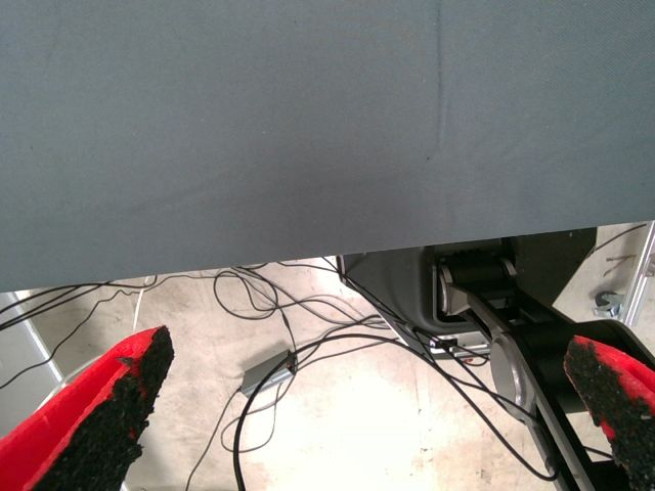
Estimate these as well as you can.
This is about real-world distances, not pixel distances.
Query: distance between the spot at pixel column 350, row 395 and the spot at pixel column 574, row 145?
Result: 1.544 metres
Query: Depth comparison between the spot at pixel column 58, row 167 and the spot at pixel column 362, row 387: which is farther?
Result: The spot at pixel column 362, row 387
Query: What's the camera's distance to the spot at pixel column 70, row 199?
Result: 0.282 metres
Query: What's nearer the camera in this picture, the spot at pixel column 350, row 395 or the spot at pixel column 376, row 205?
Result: The spot at pixel column 376, row 205
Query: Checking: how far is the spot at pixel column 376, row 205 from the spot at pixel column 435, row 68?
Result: 0.097 metres
